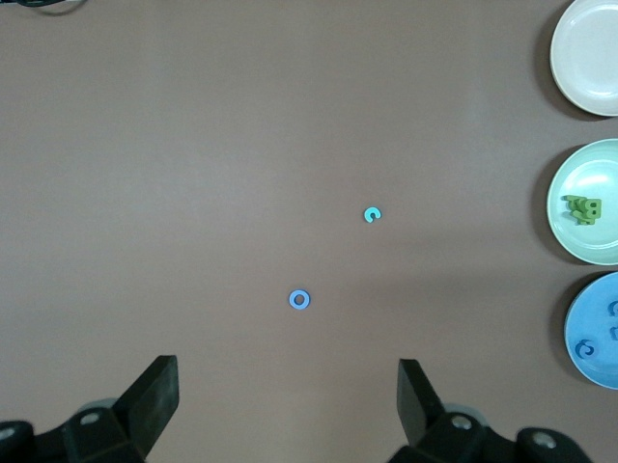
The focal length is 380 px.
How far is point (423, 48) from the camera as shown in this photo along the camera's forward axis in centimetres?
59.5

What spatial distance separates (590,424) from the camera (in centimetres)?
63.5

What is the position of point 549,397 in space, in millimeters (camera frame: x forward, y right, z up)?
(633, 406, -277)

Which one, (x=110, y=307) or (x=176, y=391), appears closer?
(x=176, y=391)

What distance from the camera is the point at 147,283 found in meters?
0.629

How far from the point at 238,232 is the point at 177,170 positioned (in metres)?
0.144

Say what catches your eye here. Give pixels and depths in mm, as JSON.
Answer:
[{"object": "turquoise letter", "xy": [372, 213], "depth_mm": 613}]

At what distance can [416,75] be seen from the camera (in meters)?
0.598

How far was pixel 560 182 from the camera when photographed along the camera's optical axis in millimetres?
598

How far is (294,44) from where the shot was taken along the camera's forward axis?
598mm

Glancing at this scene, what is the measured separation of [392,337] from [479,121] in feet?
1.255

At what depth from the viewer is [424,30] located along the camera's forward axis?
59.3 cm

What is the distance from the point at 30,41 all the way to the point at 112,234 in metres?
0.338

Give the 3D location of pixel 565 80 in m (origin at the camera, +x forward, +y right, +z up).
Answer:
(0.588, 0.402, 0.246)

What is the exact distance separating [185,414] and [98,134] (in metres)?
0.498

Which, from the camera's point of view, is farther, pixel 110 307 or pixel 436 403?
pixel 110 307

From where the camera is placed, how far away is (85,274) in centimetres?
63.0

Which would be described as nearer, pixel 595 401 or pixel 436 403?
pixel 436 403
